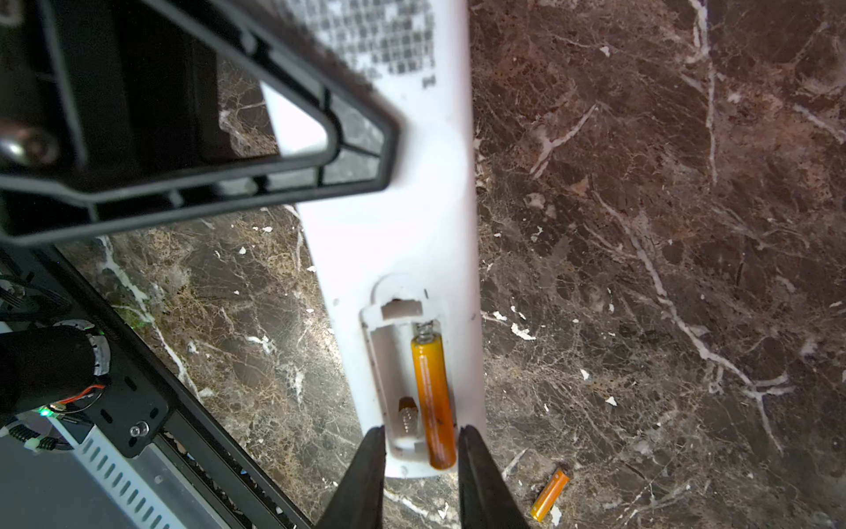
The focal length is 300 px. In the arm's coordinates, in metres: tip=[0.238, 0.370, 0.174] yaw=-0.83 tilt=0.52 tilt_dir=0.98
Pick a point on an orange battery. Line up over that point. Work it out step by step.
Orange battery: at (427, 348)
Spot straight below the gripper: (419, 431)
Error right in the image ≈ 0.004 m
Error up in the image ≈ 0.029 m
Image right, in the arm's axes = (cos(yaw), sin(yaw)) = (cos(-0.83), sin(-0.83)) = (0.675, -0.738)
Image up, in the arm's axes = (-sin(yaw), cos(yaw)) = (0.738, 0.675)
Move = error right × image right + error up × image up = 0.004 × (0.675, -0.738) + 0.029 × (0.738, 0.675) = (0.024, 0.017) m
Target = tip + move = (0.238, 0.370) + (0.024, 0.017) = (0.262, 0.387) m
Distance to move = √(0.024² + 0.017²) = 0.029 m
Lined up before moving (within 0.02 m)? 0.029 ≥ 0.02, so no
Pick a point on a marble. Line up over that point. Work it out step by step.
Marble: at (662, 116)
Spot straight below the gripper: (419, 431)
Error right in the image ≈ 0.173 m
Error up in the image ≈ 0.171 m
Image right, in the arm's axes = (cos(yaw), sin(yaw)) = (cos(-0.83), sin(-0.83)) = (0.675, -0.738)
Image up, in the arm's axes = (-sin(yaw), cos(yaw)) = (0.738, 0.675)
Move = error right × image right + error up × image up = 0.173 × (0.675, -0.738) + 0.171 × (0.738, 0.675) = (0.243, -0.012) m
Target = tip + move = (0.238, 0.370) + (0.243, -0.012) = (0.481, 0.358) m
Distance to move = √(0.243² + (-0.012)²) = 0.243 m
Lined up before moving (within 0.02 m)? 0.243 ≥ 0.02, so no
